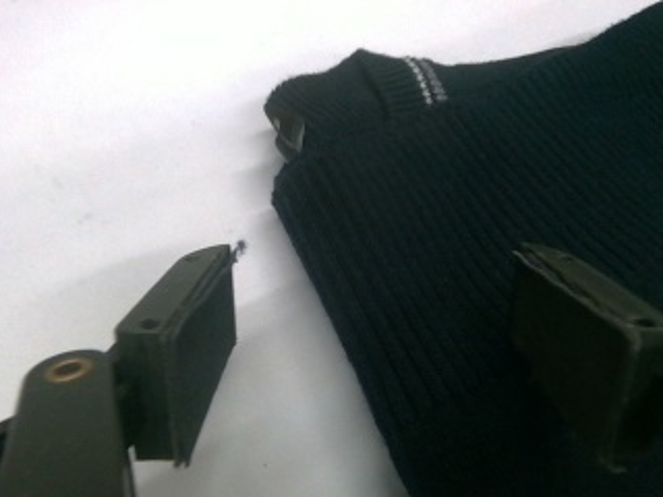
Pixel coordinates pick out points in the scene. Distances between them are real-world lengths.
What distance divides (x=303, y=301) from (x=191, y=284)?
0.048 m

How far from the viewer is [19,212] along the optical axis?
12.5 cm

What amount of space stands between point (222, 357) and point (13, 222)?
0.075 metres

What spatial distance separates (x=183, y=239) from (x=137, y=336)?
2.61 inches

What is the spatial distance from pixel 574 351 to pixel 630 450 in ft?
0.053

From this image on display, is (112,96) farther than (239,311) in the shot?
Yes

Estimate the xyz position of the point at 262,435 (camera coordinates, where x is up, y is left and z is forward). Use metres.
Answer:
(-0.044, 0.016, 0.105)

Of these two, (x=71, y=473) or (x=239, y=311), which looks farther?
(x=239, y=311)

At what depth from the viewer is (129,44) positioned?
165mm

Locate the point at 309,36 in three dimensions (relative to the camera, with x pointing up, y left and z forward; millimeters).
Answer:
(86, 9, 182)

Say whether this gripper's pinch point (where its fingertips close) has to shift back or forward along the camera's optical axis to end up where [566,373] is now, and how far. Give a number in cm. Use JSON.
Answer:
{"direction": "back", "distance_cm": 3.6}

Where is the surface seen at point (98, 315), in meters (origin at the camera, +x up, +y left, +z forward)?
(-0.017, 0.059, 0.114)

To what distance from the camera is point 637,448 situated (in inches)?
2.69

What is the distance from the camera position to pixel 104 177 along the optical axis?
13.4 centimetres

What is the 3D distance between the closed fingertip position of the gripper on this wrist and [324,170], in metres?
0.032

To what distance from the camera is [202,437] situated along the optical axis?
10.3 centimetres

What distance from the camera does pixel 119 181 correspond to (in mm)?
135

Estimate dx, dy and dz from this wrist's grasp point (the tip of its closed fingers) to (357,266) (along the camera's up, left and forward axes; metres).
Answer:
(0.003, 0.002, 0.001)

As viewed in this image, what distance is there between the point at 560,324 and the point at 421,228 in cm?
4.9

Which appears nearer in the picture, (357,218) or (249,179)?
(357,218)

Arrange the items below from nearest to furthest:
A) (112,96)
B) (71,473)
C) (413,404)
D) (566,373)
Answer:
(71,473) → (566,373) → (413,404) → (112,96)

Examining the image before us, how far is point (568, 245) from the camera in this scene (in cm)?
11.8

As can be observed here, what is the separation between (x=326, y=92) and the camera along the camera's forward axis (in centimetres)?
14.1

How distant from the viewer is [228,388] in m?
0.109

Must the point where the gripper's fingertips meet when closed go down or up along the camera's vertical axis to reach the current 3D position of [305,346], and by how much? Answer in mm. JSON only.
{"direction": "down", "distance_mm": 18}

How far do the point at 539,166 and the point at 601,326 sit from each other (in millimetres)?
79

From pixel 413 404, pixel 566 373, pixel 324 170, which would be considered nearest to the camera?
pixel 566 373
